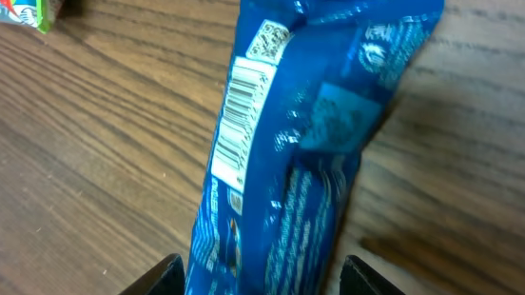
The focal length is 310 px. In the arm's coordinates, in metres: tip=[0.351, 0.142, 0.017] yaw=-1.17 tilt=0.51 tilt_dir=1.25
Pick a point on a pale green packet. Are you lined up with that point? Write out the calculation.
Pale green packet: at (28, 7)
Spot straight below the gripper: (259, 271)
Error right in the image: about -0.119 m
Error up in the image: about 0.098 m
Image right, in the arm's axes = (cos(yaw), sin(yaw)) = (cos(-1.17), sin(-1.17)) = (0.390, -0.921)
Image up, in the arm's axes = (-sin(yaw), cos(yaw)) = (0.921, 0.390)
Move = error right * image right + error up * image up = -0.119 * (0.390, -0.921) + 0.098 * (0.921, 0.390) = (0.044, 0.148) m
Target = tip + move = (0.351, 0.142) + (0.044, 0.148) = (0.395, 0.290) m
Distance to move = sqrt(0.044^2 + 0.148^2) = 0.154 m
Lined up (within 0.02 m)? 0.154 >= 0.02, so no
